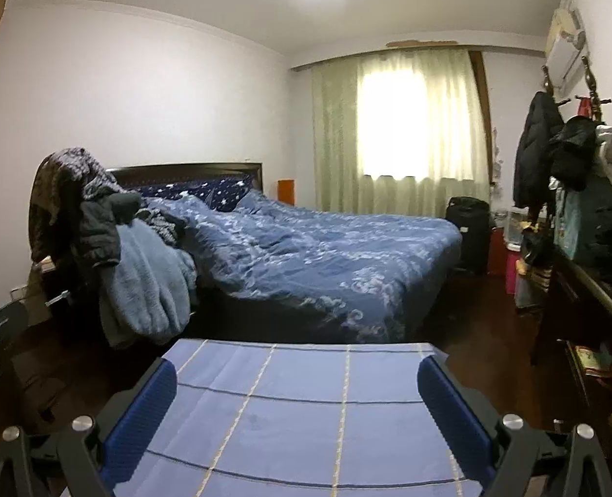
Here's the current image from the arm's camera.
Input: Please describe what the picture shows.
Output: The picture shows a bedroom with a bed, a curtained window, hanging clothes and a checked cloth surface in the foreground, with the two fingers of a gripper at the lower edge.
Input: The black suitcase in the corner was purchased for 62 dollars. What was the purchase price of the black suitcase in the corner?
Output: 62 dollars.
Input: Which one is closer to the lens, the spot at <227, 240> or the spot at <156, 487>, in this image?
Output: the spot at <156, 487>
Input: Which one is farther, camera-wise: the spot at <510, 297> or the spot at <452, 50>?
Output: the spot at <452, 50>
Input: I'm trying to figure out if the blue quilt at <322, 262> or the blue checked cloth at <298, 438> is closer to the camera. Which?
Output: the blue checked cloth
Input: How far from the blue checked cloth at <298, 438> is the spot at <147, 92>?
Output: 103.3 in
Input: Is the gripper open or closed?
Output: It is open.
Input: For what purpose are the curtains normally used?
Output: They are normally used to cover a window in order to block light and provide privacy.
